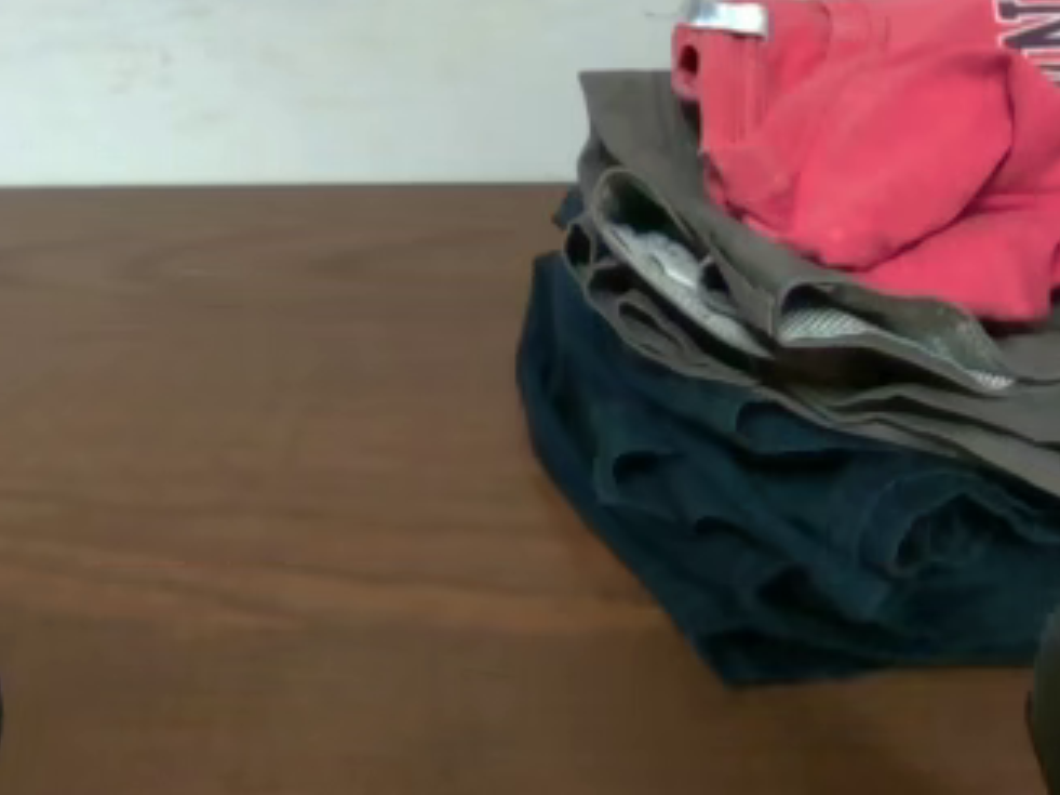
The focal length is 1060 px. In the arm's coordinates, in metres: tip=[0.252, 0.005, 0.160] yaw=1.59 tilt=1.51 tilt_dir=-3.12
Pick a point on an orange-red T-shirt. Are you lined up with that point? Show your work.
Orange-red T-shirt: at (1003, 137)
Where the gripper would land if lowered straight down: below the image
Offset right in the image ≈ 0.146 m
Offset up in the image ≈ 0.236 m
Image right, in the arm's axes = (cos(yaw), sin(yaw)) = (cos(1.59), sin(1.59)) = (-0.019, 1.000)
Image up, in the arm's axes = (-sin(yaw), cos(yaw)) = (-1.000, -0.019)
Move = offset right · image right + offset up · image up = 0.146 · (-0.019, 1.000) + 0.236 · (-1.000, -0.019) = (-0.239, 0.142) m
New position = tip + move = (0.252, 0.005) + (-0.239, 0.142) = (0.013, 0.147) m
Distance to move = √((-0.239)² + 0.142²) = 0.278 m
Lined up (within 0.02 m)? 0.278 ≥ 0.02, so no
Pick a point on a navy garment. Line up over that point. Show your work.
Navy garment: at (841, 543)
Where the gripper would land if lowered straight down: below the image
Offset right in the image ≈ 0.085 m
Offset up in the image ≈ 0.164 m
Image right, in the arm's axes = (cos(yaw), sin(yaw)) = (cos(1.59), sin(1.59)) = (-0.019, 1.000)
Image up, in the arm's axes = (-sin(yaw), cos(yaw)) = (-1.000, -0.019)
Move = offset right · image right + offset up · image up = 0.085 · (-0.019, 1.000) + 0.164 · (-1.000, -0.019) = (-0.166, 0.082) m
New position = tip + move = (0.252, 0.005) + (-0.166, 0.082) = (0.086, 0.087) m
Distance to move = √((-0.166)² + 0.082²) = 0.185 m
Already lined up (within 0.02 m)? 0.185 ≥ 0.02, so no
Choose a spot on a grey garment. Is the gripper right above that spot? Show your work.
Grey garment: at (1006, 410)
Where the gripper would land if lowered straight down: below the image
Offset right in the image ≈ 0.132 m
Offset up in the image ≈ 0.178 m
Image right, in the arm's axes = (cos(yaw), sin(yaw)) = (cos(1.59), sin(1.59)) = (-0.019, 1.000)
Image up, in the arm's axes = (-sin(yaw), cos(yaw)) = (-1.000, -0.019)
Move = offset right · image right + offset up · image up = 0.132 · (-0.019, 1.000) + 0.178 · (-1.000, -0.019) = (-0.181, 0.129) m
New position = tip + move = (0.252, 0.005) + (-0.181, 0.129) = (0.071, 0.134) m
Distance to move = √((-0.181)² + 0.129²) = 0.222 m
Lined up (within 0.02 m)? 0.222 ≥ 0.02, so no
